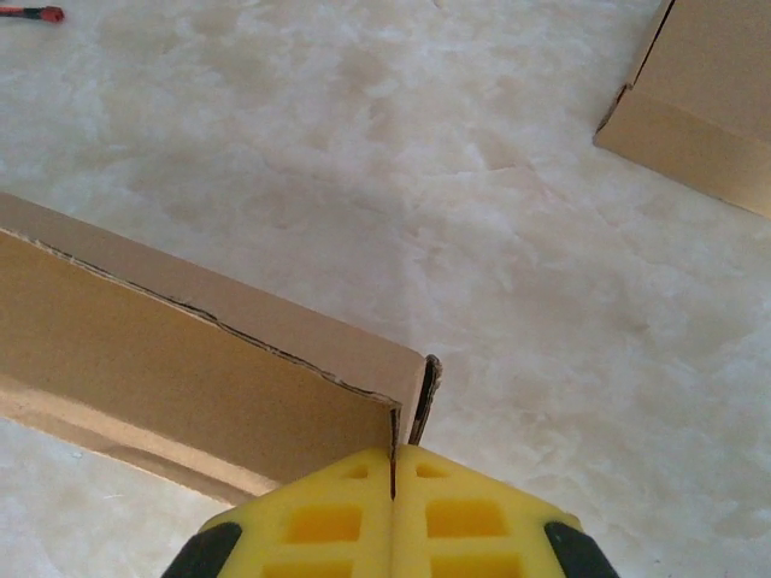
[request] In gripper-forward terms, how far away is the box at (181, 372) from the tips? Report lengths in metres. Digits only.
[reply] 0.035
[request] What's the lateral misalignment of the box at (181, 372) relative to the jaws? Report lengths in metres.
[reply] left: 0.055
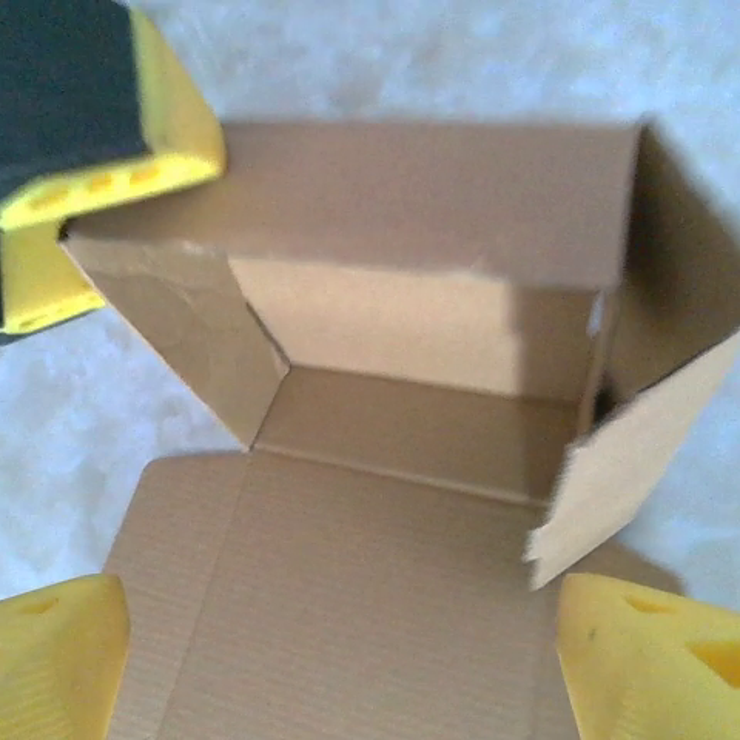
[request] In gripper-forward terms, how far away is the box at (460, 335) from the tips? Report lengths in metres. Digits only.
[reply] 0.159
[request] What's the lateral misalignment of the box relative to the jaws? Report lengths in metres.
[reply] right: 0.049
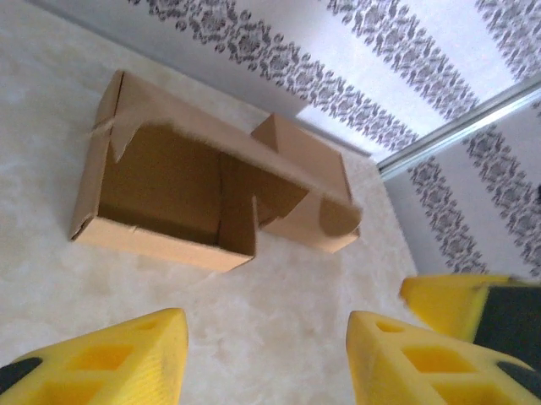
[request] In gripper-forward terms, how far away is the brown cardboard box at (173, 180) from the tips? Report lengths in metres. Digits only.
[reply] 0.258
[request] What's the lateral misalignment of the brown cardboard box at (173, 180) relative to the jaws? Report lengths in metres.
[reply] left: 0.099
